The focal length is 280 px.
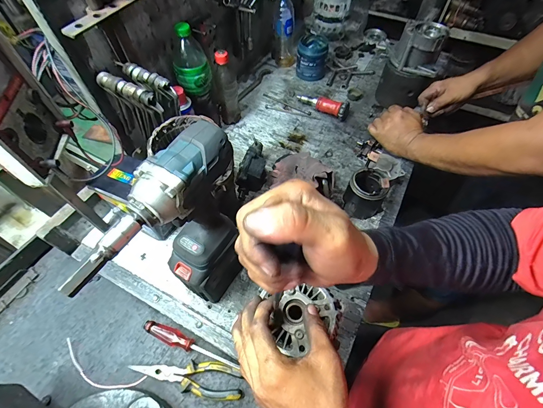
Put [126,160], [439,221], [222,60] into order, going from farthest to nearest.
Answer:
[222,60]
[126,160]
[439,221]

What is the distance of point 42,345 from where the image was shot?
0.532 m

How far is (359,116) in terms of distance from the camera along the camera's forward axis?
0.821m

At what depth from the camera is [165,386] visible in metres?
0.487

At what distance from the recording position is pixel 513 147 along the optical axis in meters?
0.477

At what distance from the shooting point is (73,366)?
0.510m

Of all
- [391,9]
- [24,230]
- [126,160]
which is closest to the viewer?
[126,160]

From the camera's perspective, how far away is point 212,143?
0.304m

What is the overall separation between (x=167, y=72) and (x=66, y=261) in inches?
18.68

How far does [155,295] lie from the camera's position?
0.548m

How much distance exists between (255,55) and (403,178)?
64.1 centimetres

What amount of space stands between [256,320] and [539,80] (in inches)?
29.54

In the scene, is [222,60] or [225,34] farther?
[225,34]

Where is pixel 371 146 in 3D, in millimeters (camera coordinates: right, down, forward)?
(263, -152, 742)

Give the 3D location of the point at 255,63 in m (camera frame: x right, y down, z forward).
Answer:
(-0.054, -0.480, 0.960)

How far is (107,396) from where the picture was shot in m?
0.453

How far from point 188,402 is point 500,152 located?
689mm

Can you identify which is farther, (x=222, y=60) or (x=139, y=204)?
(x=222, y=60)

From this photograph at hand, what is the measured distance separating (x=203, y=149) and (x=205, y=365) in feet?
1.282

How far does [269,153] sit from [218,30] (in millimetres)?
369

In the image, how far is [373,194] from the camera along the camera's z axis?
1.846 feet

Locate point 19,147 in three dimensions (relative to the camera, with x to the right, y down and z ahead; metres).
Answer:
(-0.315, -0.071, 0.352)

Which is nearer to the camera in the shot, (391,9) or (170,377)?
(170,377)
